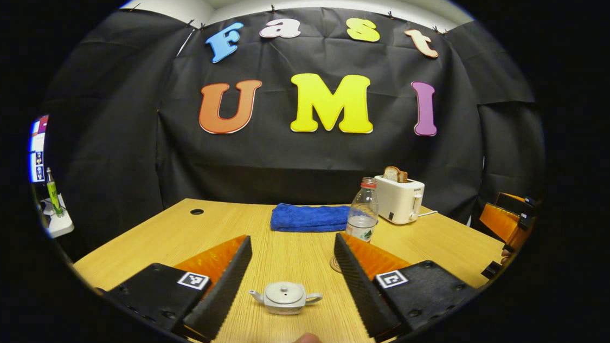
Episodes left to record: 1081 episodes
Is the folded blue towel at x=310, y=217 nearer the camera than the red cap at x=368, y=185, or is it the reverse?
Answer:
the red cap
The light wooden desk at x=166, y=238 and the small pale grey ceramic teapot at x=286, y=297: distance?
Answer:
36.7 cm
Looking at this photo, what's the depth of the light wooden desk at x=166, y=238?
Answer:
31.3 cm
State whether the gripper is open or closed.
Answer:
It is open.
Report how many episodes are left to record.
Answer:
1081 episodes
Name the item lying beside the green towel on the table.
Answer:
The towel is blue, not green; a clear bottle is beside it.
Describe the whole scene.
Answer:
A wooden table stands in front of a black cloth backdrop decorated with large colourful letters. Several household items rest on the table, including a small teapot, a clear bottle, a blue towel and a white toaster. The two jaws of a gripper reach in from the bottom of the view.
